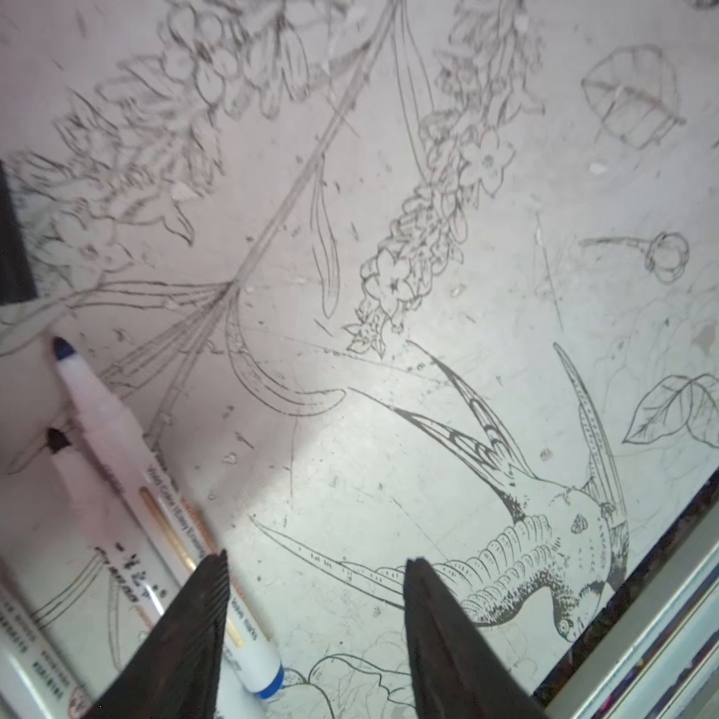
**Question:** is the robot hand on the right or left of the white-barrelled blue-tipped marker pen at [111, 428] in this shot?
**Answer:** Right

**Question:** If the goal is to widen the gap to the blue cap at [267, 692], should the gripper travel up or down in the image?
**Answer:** Up

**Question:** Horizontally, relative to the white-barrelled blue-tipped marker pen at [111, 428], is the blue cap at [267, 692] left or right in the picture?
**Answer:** Right

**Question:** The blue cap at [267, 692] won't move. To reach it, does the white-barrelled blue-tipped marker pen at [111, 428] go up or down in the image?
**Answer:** Down

